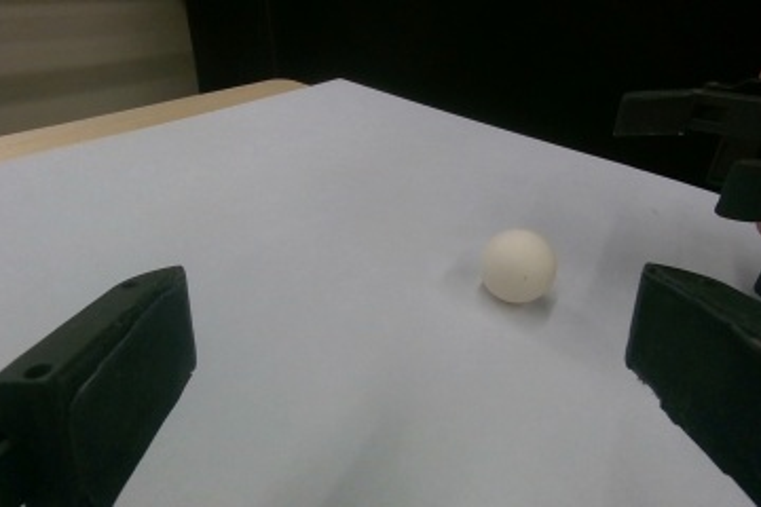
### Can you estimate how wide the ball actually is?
1.5in

